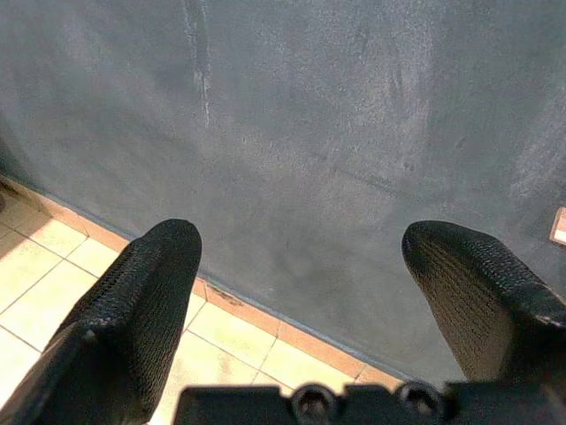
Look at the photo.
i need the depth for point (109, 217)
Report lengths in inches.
32 in

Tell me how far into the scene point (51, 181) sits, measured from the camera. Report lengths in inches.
33 in

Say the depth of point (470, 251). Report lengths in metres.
0.07 m

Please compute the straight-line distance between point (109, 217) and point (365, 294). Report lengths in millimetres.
599 mm

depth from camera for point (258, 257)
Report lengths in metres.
0.62 m

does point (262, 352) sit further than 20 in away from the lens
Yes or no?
yes

